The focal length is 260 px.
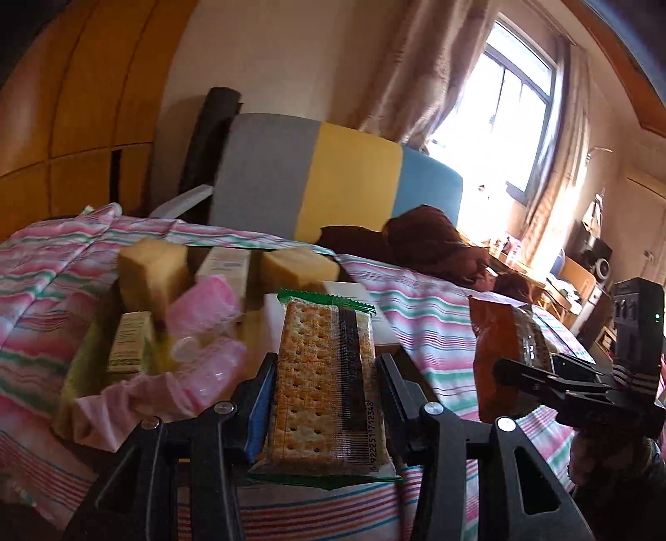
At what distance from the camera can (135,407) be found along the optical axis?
0.379 feet

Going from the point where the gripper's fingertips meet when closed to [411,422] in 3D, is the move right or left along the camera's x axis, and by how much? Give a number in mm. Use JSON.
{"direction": "right", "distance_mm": 27}

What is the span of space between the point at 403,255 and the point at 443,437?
0.574 metres

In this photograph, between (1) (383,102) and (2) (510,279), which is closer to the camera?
(2) (510,279)

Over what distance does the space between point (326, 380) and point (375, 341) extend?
115 mm

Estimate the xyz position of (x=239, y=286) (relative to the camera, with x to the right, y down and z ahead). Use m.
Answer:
(-0.084, -0.005, 0.236)

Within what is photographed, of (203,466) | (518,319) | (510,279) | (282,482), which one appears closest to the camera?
(203,466)

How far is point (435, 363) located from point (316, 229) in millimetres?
824

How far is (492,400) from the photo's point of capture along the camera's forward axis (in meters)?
0.146

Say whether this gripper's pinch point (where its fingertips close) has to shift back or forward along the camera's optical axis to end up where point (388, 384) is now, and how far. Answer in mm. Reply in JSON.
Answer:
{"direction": "back", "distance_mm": 38}

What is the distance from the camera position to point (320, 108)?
1.029 m

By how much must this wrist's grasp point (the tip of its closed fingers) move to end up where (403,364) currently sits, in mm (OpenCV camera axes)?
(68, 30, 82)

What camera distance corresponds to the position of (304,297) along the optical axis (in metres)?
0.142

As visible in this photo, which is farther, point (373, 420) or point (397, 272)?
point (397, 272)

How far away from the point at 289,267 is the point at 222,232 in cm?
27.9

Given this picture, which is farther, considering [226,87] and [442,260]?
[226,87]

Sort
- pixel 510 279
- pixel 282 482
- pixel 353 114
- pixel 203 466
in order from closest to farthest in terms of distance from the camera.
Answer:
1. pixel 203 466
2. pixel 282 482
3. pixel 510 279
4. pixel 353 114

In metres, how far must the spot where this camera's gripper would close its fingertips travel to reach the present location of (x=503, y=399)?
0.137

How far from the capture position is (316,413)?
91 mm

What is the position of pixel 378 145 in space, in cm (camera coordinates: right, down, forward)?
(21.7, -62.3, 95.6)

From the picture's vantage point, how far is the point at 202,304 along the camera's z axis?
191 millimetres

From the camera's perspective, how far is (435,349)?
0.317m

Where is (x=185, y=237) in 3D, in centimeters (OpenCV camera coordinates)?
(-26.5, -10.1, 42.0)

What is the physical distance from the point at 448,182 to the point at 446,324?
0.951m

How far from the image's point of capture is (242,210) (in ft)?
3.131

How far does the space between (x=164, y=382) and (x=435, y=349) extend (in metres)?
0.311

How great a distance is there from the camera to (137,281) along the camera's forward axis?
192mm
